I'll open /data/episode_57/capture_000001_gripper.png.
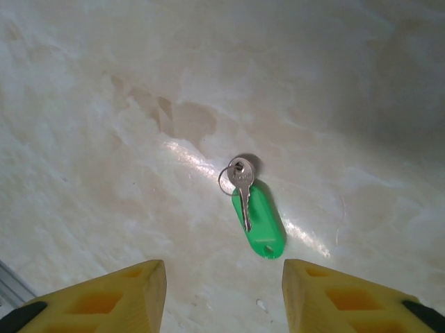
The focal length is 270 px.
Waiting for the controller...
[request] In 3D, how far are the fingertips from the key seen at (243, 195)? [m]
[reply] 0.066 meters
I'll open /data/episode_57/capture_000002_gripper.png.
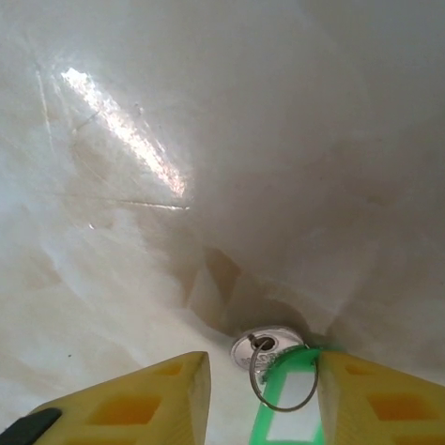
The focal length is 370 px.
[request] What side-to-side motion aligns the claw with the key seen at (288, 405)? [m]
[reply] 0.007 meters to the right
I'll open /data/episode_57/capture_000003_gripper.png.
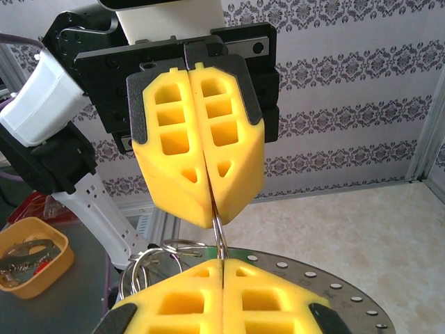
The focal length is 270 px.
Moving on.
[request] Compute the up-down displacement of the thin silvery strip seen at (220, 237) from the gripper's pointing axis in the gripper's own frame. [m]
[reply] 0.010 meters up
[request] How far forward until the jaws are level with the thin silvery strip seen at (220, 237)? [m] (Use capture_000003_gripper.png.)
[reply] 0.008 meters
